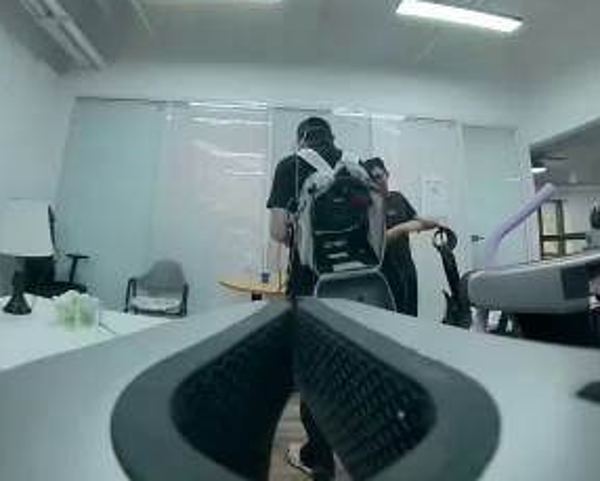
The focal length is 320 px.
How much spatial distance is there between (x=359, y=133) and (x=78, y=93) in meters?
3.10

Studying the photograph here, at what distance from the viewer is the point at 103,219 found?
9.238 feet

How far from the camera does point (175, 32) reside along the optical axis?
2818 millimetres

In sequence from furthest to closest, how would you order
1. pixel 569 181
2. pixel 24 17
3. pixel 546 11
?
pixel 569 181 → pixel 546 11 → pixel 24 17

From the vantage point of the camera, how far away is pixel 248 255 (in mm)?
2997

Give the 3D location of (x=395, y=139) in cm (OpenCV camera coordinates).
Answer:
(102.7, -102.8, 316.3)

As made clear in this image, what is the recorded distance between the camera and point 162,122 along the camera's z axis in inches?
112.60

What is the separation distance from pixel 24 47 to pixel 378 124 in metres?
3.68

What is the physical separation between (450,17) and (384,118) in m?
1.28

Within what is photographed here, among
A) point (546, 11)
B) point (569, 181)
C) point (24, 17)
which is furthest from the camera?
point (569, 181)

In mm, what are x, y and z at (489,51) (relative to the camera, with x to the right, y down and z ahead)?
(2550, -2295, 3280)

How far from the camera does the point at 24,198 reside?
7.980 feet

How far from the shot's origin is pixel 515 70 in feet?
10.95

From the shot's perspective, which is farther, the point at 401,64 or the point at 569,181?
the point at 569,181

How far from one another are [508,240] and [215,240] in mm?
3207

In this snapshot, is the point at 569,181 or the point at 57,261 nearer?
the point at 57,261

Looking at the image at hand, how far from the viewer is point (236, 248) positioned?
2.98m

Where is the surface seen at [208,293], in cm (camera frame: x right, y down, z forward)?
(-83.5, 50.7, 295.9)

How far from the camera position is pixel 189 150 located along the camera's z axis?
2.91 meters

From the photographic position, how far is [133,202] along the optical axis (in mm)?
2849

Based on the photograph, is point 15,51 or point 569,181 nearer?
point 15,51

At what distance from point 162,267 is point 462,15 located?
3.38 metres

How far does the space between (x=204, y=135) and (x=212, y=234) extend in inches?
38.52
